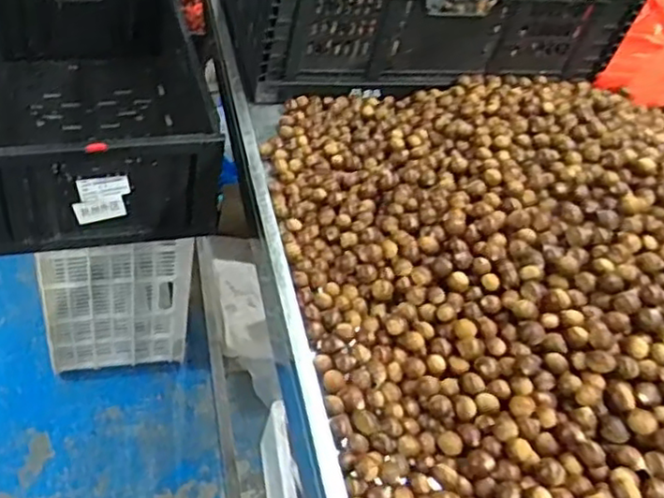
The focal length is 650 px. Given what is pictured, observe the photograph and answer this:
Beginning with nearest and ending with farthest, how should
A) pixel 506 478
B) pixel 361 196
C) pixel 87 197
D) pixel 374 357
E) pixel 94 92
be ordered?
1. pixel 506 478
2. pixel 374 357
3. pixel 361 196
4. pixel 87 197
5. pixel 94 92

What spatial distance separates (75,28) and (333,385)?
100.8 cm

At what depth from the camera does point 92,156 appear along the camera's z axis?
951mm

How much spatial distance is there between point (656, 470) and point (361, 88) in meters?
0.647

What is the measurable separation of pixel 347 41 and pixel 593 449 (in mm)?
615

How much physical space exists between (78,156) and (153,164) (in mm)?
117

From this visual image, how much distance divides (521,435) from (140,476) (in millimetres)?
1016

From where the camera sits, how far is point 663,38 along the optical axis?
46.79 inches

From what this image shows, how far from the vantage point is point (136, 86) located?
4.493 feet

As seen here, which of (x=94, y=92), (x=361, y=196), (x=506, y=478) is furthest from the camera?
(x=94, y=92)

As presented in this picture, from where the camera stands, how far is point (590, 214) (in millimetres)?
833

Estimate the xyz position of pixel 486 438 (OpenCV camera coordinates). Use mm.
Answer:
(140, 178, 694)

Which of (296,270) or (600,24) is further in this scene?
(600,24)

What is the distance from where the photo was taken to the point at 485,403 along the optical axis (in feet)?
2.364

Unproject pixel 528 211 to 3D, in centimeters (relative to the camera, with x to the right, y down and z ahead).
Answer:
(22.5, -5.0, 84.4)

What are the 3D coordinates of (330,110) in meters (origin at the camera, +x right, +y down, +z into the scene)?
(-0.008, -0.219, 1.030)

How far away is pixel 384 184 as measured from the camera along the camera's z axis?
877mm

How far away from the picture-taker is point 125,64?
1347mm

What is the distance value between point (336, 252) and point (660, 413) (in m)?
0.351

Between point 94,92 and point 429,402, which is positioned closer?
point 429,402

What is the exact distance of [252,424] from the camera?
61.88 inches

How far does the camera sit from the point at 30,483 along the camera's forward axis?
1379mm

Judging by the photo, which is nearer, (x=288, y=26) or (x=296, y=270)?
(x=296, y=270)
